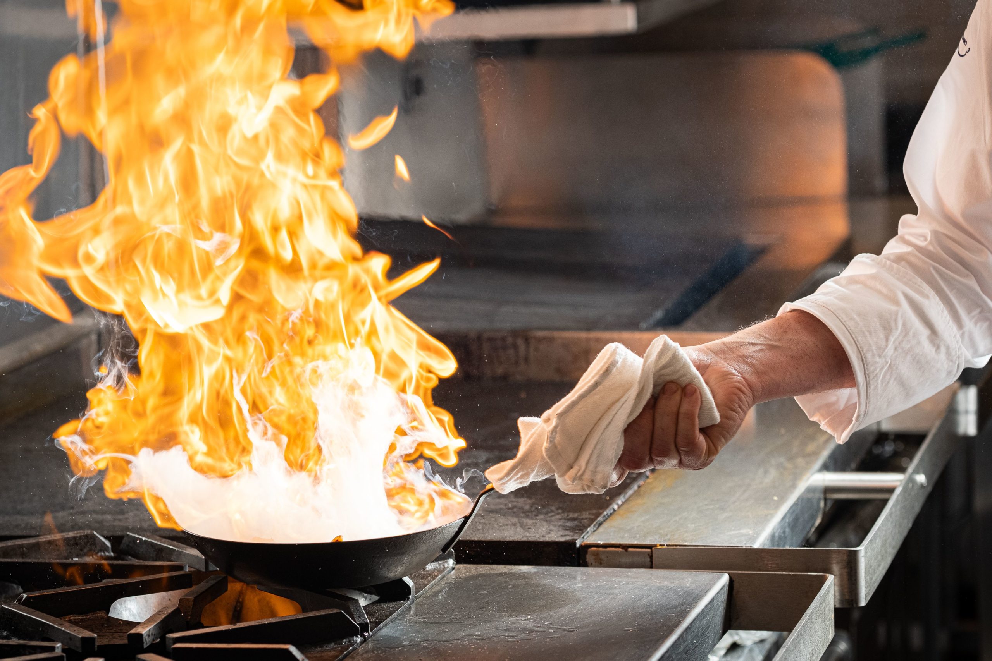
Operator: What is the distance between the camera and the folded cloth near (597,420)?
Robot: About 147.6 centimetres.
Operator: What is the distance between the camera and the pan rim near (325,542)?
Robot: About 142.2 centimetres.
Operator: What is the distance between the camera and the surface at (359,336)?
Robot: About 185.9 centimetres.
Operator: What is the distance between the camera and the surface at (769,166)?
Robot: About 229.0 centimetres.
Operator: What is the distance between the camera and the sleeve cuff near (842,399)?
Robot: About 172.7 centimetres.
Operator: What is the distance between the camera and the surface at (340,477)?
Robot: About 156.7 centimetres.
